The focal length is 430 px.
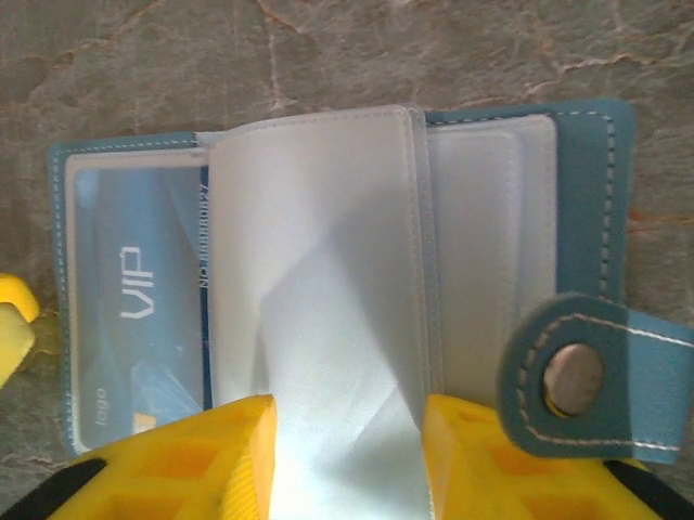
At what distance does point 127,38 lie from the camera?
0.13m

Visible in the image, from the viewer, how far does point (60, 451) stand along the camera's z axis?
5.95 inches

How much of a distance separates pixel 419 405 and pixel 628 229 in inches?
2.17

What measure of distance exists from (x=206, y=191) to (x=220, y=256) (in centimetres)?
1.8

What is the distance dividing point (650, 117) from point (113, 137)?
144 mm

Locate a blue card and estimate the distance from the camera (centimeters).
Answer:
[142,304], 11.7 centimeters

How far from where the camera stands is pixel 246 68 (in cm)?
11.4

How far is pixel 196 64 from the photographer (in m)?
0.12

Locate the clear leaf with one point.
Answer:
(326, 272)

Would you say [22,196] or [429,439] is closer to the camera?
[429,439]

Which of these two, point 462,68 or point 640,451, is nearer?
point 640,451

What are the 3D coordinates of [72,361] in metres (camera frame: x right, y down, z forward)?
(-0.087, 0.033, 0.131)

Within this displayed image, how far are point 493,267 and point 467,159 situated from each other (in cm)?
2.2

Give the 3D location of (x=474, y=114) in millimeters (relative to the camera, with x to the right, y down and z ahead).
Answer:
(27, -31, 93)

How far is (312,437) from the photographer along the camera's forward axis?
0.10 m

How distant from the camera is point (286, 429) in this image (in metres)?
0.10

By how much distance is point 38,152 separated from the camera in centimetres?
14.9

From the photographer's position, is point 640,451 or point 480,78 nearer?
point 640,451

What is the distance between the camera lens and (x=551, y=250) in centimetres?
8.1
